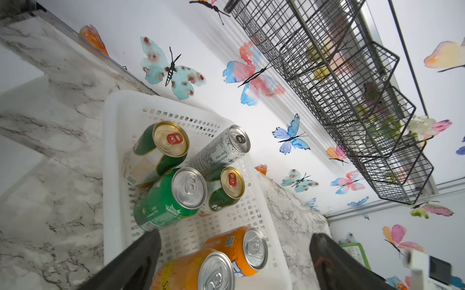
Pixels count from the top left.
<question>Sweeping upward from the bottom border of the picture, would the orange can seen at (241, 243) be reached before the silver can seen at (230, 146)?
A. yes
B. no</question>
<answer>A</answer>
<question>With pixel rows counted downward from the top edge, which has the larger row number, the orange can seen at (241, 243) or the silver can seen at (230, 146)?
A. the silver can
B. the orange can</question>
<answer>B</answer>
